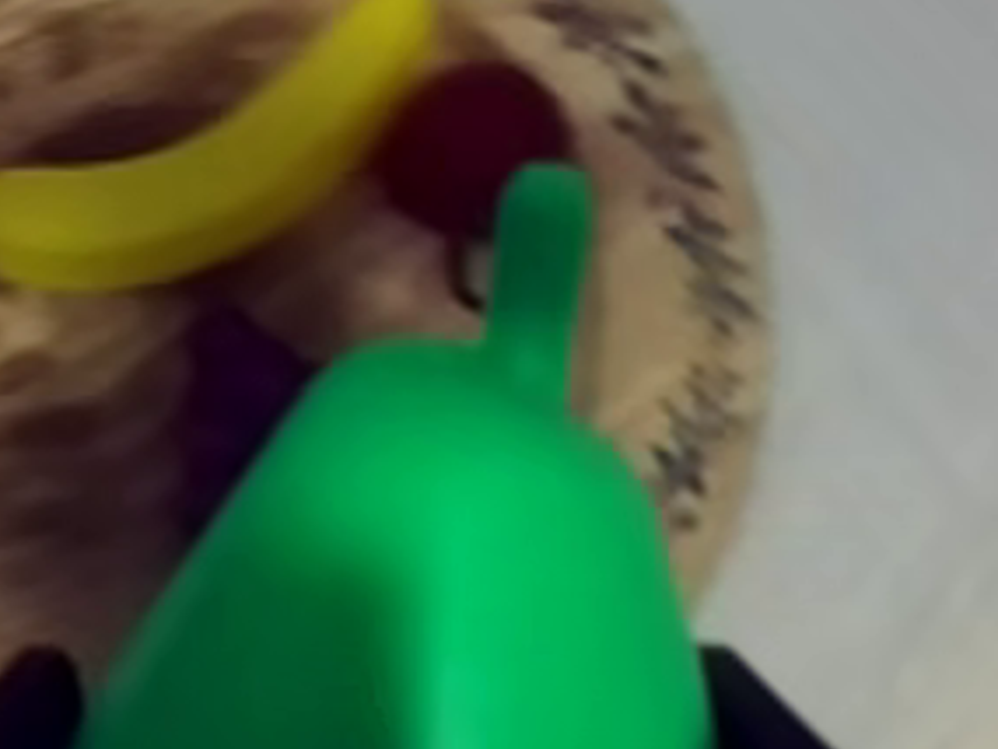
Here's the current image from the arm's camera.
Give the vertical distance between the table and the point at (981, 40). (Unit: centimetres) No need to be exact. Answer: Roughly 0 centimeters.
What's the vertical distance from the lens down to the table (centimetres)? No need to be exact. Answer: Roughly 36 centimeters.
